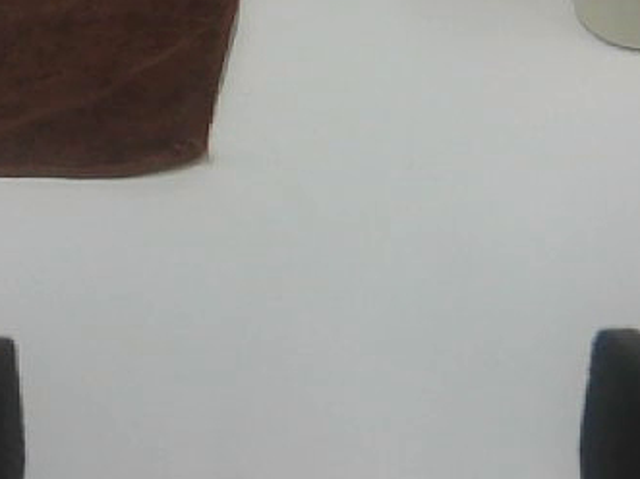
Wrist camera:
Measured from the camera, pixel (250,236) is 39.4 centimetres away.
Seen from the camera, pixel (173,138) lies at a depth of 42.1 centimetres.
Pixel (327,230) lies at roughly 39.6 centimetres from the camera.
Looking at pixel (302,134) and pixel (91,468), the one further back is pixel (302,134).
